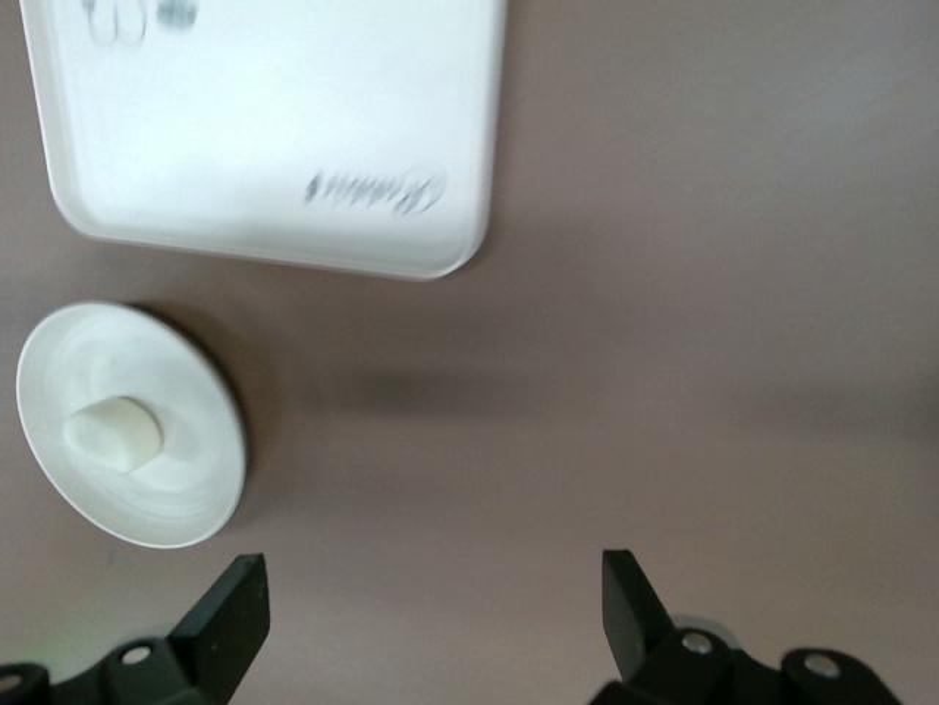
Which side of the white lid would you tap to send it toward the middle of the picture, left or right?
Left
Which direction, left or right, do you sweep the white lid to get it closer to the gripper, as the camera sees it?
Right
